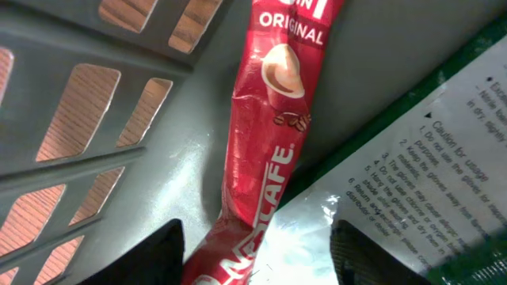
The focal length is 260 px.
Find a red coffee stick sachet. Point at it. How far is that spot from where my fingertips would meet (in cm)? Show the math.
Where the fingertips would meet: pixel (252, 233), depth: about 9.5 cm
Red coffee stick sachet: pixel (266, 142), depth: about 8.0 cm
Forward = object depth - fingertip depth = 8.0 - 9.5 = -1.5 cm
Right of the fingertips: about 0.4 cm
Down from the fingertips: about -3.4 cm
Distance = sqrt(forward^2 + right^2 + down^2) = sqrt((-1.5)^2 + 0.4^2 + (-3.4)^2) = 3.7 cm
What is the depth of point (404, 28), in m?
0.082
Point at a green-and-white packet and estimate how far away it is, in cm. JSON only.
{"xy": [413, 182], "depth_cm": 8.7}
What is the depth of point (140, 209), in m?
0.118
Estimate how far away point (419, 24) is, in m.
0.081
